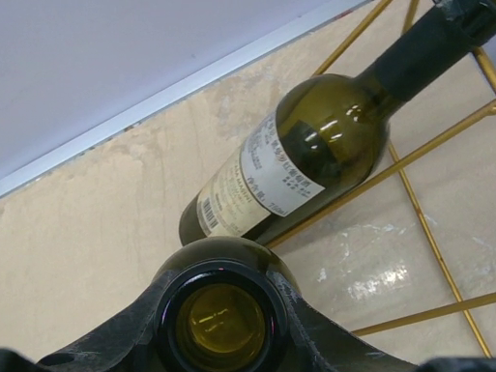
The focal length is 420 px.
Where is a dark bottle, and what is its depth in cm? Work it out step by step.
Pixel: (308, 156)
Endpoints: (305, 81), (382, 152)
Size in the image = √((382 − 305)² + (152 − 81)²) = 105 px
Actual size ≈ 6.2 cm
Distance from the camera = focal length × actual size ÷ size in the image = 420 × 6.2 ÷ 105 = 24.8 cm
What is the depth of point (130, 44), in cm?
42.0
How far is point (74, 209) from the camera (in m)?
0.487
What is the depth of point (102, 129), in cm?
50.3
